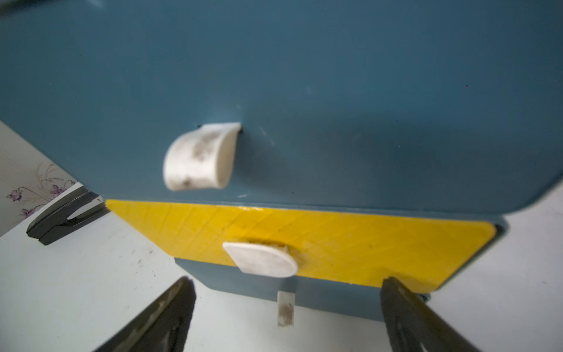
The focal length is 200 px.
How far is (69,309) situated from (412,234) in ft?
1.154

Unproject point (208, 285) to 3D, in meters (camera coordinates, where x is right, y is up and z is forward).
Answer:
(-0.076, -0.108, 0.206)

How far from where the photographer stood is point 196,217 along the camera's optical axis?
0.325 feet

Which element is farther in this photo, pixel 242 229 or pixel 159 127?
pixel 242 229

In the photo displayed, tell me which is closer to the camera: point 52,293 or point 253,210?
point 253,210

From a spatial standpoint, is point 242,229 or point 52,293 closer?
point 242,229

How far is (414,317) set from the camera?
0.071 meters

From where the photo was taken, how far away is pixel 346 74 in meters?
0.047

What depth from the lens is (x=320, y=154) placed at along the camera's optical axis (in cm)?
6.2

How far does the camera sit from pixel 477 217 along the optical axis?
0.065 m

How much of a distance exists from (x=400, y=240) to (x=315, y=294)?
0.100 m

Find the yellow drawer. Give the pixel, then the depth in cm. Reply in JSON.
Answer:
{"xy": [350, 240], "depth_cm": 8.5}

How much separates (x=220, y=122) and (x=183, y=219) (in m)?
0.065

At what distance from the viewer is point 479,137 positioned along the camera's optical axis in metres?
0.050

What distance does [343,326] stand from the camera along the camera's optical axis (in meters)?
0.171

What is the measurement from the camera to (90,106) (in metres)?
0.067

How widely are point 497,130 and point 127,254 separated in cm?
35.2

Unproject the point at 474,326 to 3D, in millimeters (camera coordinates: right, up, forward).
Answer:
(154, -113, 158)
